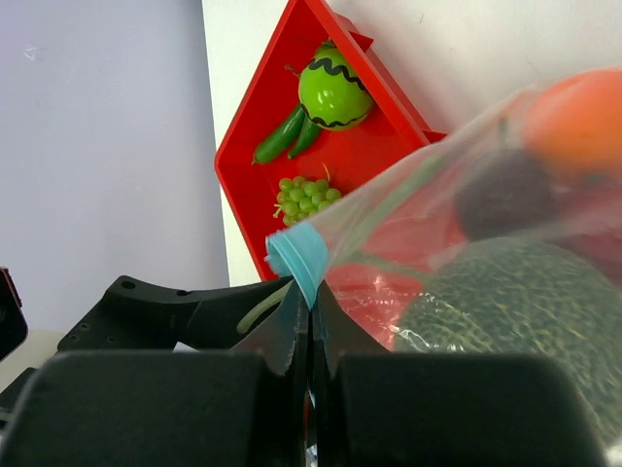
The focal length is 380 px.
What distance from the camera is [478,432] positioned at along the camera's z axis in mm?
30

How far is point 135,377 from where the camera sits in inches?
1.31

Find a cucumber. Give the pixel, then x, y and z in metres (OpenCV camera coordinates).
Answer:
(280, 138), at (-0.048, -0.137, 0.526)

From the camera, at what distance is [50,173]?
59.9 centimetres

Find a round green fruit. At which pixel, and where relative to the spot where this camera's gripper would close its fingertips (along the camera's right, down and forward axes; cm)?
(333, 89), offset (2.1, -16.6, 22.8)

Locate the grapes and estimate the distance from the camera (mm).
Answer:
[306,199], 481 mm

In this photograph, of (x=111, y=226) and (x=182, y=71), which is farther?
(x=182, y=71)

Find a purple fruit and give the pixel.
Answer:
[505,199]

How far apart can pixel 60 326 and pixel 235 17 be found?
0.583 metres

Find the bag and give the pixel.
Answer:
(437, 209)

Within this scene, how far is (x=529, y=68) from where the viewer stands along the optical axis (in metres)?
0.309

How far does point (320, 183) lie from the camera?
48.0cm

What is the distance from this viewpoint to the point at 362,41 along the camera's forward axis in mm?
407

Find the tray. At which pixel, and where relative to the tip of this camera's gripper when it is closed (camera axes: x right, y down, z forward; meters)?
(374,156), offset (0.071, -0.113, 0.290)

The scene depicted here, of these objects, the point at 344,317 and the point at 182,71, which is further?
the point at 182,71

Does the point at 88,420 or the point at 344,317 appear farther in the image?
the point at 344,317

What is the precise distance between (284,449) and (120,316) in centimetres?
18.3

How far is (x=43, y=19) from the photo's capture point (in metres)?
0.596

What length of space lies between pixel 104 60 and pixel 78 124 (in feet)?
0.407

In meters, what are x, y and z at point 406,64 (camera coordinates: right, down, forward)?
(0.096, -0.181, 0.396)

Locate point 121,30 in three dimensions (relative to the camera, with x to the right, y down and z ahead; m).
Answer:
(-0.345, -0.370, 0.672)

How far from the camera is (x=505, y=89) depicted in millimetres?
325

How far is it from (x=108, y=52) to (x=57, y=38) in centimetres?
7.3
